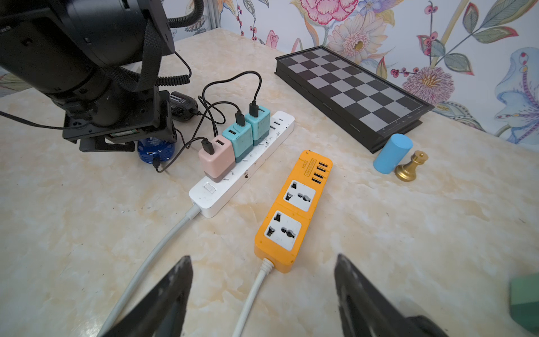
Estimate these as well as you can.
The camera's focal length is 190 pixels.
> Tell me whether the orange plastic power strip at pixel (279, 236) is left or right of the end effector.
[A] right [B] left
[A] right
> I'm aiming for the white power strip at pixel (210, 194): left or right from here?
[A] right [B] left
[B] left
> Tell me whether the jaws would still fall short of the white power strip at pixel (210, 194) once pushed 0.1m along their axis.
[A] No [B] Yes
[B] Yes
> Advance the TCP 0.05m along its approach direction: would it remain short of the orange plastic power strip at pixel (279, 236)?
[A] Yes [B] No
[A] Yes
